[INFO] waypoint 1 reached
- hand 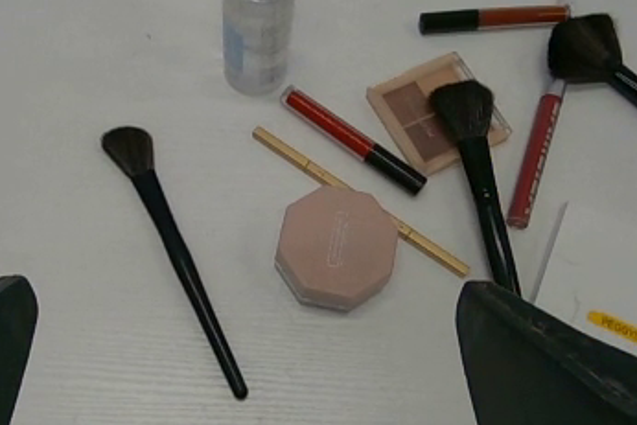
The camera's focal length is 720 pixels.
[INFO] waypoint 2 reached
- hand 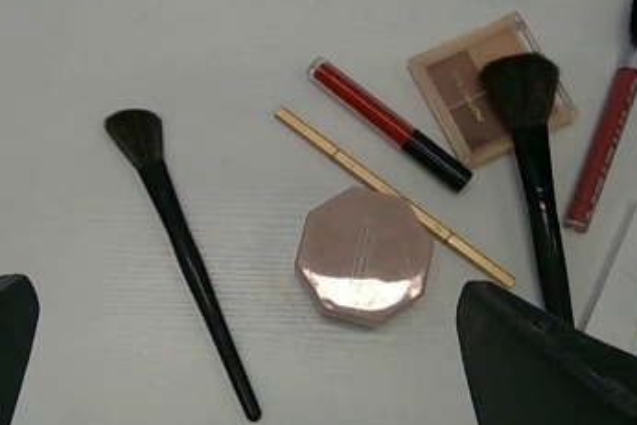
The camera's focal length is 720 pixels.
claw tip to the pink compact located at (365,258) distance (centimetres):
19.7
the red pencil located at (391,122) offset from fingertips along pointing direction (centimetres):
19.2
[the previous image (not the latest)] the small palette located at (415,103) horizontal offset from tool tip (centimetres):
9.3 right
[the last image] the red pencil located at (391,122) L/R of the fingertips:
right
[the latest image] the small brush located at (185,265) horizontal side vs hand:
left
